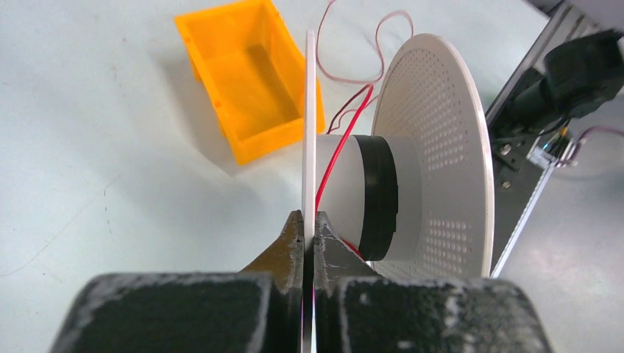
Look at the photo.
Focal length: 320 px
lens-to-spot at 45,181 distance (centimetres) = 35.1
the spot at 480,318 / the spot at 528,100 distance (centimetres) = 53.0
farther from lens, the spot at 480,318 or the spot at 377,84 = spot at 377,84
